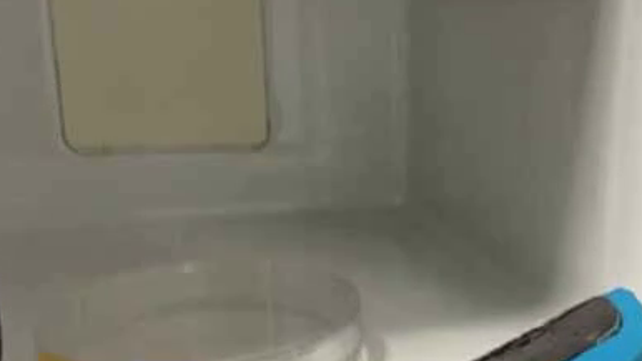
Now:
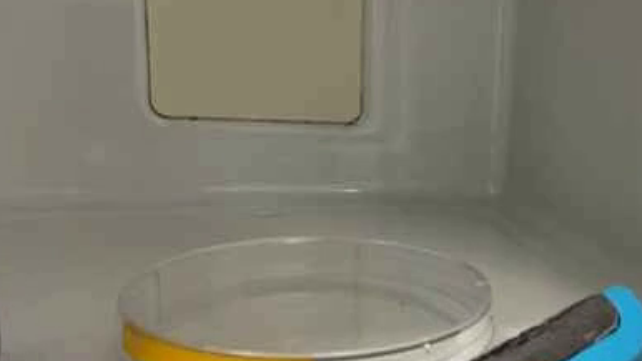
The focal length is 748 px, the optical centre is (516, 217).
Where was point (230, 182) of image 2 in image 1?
[145, 207]
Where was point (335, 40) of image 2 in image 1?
[237, 73]
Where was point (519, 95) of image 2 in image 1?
[412, 116]
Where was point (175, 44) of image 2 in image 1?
[86, 83]
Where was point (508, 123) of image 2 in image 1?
[404, 141]
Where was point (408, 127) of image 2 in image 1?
[312, 148]
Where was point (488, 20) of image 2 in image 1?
[380, 49]
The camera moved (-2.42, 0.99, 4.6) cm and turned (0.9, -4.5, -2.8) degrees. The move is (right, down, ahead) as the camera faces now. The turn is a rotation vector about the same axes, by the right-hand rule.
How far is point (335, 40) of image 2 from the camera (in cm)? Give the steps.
Match in image 1: (237, 73)
Lens distortion: small
With the camera's turn undone = (237, 73) rotated by (-0.9, 4.5, 2.8) degrees = (310, 77)
Shift in y = 77 − 40 = 37 px
Pixels from centre = 77 − 217 = -140 px
Depth = (focal length × move down − pixels from centre × move ahead) ÷ shift = (748 × 0.99 − (-140) × 4.6) ÷ 37 = (740.52 − (-644)) ÷ 37 = 1384.52 ÷ 37 = 37.4 cm
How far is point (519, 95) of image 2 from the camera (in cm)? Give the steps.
Match in image 1: (412, 116)
Lens distortion: small
With the camera's turn undone = (412, 116) rotated by (-0.9, 4.5, 2.8) degrees = (476, 125)
Shift in x = 476 − 519 = -43 px
Pixels from centre = 476 − 516 = -40 px
Depth = (focal length × move right − pixels from centre × move ahead) ÷ shift = (748 × (-2.42) − (-40) × 4.6) ÷ (-43) = (-1810.16 − (-184)) ÷ (-43) = -1626.16 ÷ (-43) = 37.8 cm
